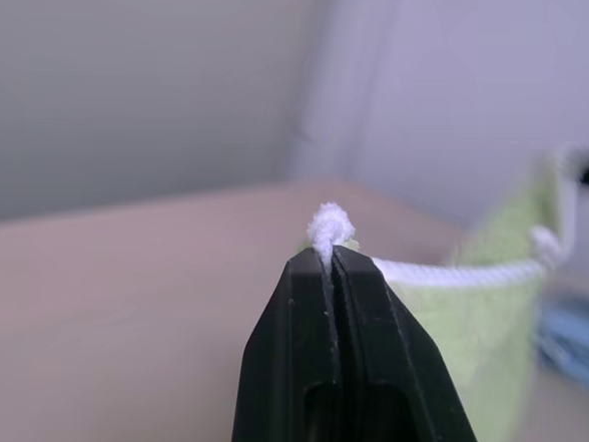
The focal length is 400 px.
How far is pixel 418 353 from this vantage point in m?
0.06

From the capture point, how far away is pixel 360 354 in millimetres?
61

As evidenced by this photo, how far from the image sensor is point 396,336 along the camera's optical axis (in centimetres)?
6.5

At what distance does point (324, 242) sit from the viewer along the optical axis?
9.8 cm

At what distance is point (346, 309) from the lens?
69 millimetres

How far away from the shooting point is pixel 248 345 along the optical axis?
0.224 feet

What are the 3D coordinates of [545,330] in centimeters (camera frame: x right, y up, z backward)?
(26.5, -11.6, -41.8)

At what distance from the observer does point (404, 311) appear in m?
0.07

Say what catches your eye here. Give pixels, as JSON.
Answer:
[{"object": "white cord", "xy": [331, 225]}]

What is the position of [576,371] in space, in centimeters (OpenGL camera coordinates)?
(28.9, -15.4, -40.5)

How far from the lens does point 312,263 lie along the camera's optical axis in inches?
3.32
